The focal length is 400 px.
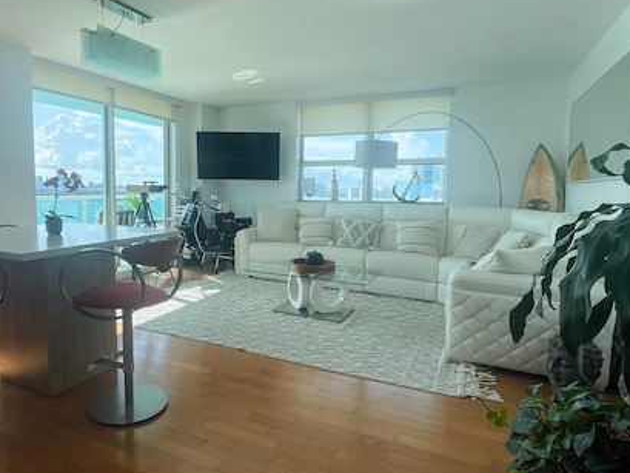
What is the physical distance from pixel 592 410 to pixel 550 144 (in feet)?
13.7

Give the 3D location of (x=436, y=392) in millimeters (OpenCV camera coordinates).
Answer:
(679, 895, 2448)

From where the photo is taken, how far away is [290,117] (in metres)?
5.77

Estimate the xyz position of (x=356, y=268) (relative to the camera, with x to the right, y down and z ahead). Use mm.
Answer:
(411, 342, 4422)

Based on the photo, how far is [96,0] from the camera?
2395mm

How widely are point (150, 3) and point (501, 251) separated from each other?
284 cm

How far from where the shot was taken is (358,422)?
209cm

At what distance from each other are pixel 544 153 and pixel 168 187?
472 centimetres

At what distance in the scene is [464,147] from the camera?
5074 mm

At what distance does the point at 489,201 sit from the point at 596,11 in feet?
7.99

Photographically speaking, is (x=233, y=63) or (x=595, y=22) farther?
(x=233, y=63)

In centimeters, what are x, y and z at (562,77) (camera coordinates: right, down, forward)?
(264, -173, 465)

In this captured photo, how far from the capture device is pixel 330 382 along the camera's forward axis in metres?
2.49

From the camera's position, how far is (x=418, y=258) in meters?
4.42

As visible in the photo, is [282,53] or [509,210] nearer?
[282,53]

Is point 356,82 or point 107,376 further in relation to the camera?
point 356,82

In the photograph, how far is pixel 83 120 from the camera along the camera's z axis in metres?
4.36

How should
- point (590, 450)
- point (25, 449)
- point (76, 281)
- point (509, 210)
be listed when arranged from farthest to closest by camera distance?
1. point (509, 210)
2. point (76, 281)
3. point (25, 449)
4. point (590, 450)

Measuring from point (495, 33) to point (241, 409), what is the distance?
130 inches

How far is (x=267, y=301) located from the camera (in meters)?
4.05

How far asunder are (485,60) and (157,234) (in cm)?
355

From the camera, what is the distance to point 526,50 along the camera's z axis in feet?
12.2

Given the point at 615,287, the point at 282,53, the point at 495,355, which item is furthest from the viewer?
the point at 282,53
